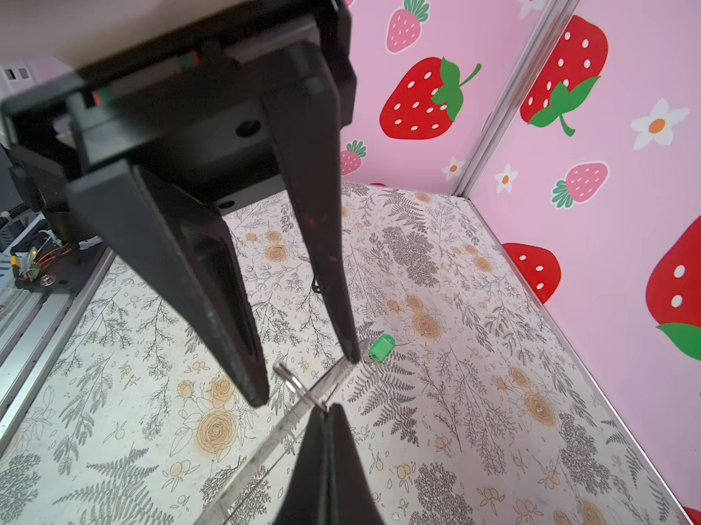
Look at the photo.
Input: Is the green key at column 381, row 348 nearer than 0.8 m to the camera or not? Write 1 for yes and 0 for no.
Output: 1
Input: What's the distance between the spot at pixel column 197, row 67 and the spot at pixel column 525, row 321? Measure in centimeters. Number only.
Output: 58.4
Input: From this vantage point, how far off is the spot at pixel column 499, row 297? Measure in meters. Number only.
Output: 0.555
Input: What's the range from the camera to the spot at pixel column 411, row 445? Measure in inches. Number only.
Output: 13.6
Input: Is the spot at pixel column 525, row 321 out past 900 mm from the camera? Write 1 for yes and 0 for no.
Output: 0
